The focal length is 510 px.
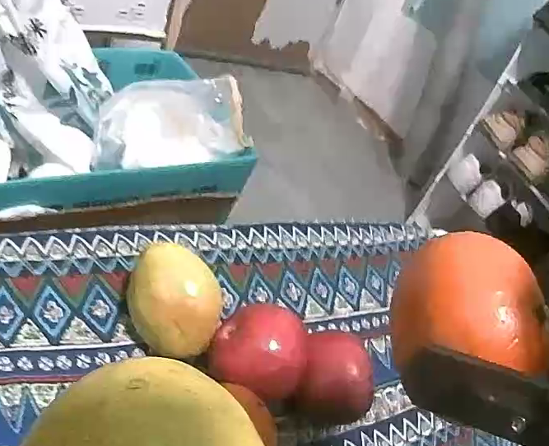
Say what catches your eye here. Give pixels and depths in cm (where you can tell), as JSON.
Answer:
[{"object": "teal crate", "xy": [90, 183], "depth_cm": 49.0}, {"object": "small orange", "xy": [260, 417]}]

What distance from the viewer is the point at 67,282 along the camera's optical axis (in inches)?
13.74

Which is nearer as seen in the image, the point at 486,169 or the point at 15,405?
the point at 15,405

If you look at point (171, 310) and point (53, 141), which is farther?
point (53, 141)

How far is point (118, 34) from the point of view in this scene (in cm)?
72.0

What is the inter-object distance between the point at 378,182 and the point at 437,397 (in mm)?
1476

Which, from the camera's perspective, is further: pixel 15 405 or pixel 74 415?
pixel 15 405

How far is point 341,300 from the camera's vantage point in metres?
0.485

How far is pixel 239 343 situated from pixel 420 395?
0.205 meters

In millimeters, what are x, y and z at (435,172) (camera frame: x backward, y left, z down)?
(-1574, -523, -180)

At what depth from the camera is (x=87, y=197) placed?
50.3cm

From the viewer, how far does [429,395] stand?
0.134m

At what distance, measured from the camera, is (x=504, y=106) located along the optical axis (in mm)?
1172

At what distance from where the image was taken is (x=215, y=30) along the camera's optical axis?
1.711m

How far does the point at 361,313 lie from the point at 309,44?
165.3cm

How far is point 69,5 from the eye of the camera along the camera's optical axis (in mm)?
645

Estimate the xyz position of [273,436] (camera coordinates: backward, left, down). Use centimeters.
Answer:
(-29.4, -0.3, 13.0)

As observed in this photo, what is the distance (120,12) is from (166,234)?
1.487ft
